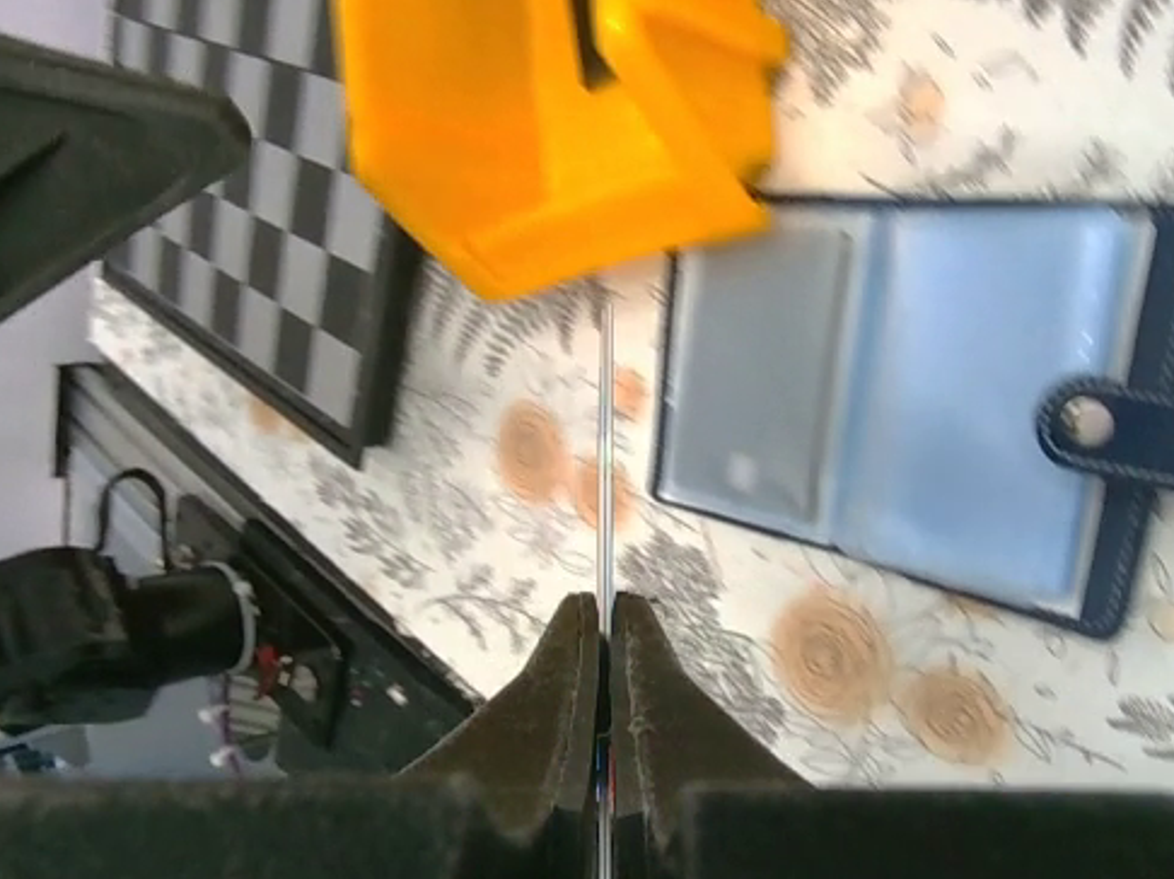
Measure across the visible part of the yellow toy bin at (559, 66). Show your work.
True size ≈ 13.3 cm
Opposite edges: (349, 101), (769, 101)
Size in the image = 769 - 349 = 420 px
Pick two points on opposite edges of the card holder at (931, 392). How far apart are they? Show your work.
True size ≈ 10.0 cm
Opposite edges: (936, 583), (946, 204)
Size in the image = √((946 - 936)² + (583 - 204)²) = 379 px
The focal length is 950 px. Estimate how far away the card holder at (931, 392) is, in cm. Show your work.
Distance = focal length × true size / size in the image = 950 × 10.0 / 379 = 25.1 cm
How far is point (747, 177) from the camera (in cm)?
27.8
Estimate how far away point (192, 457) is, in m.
0.586
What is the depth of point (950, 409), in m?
0.248
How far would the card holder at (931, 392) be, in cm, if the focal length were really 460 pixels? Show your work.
Distance = focal length × true size / size in the image = 460 × 10.0 / 379 = 12.1 cm
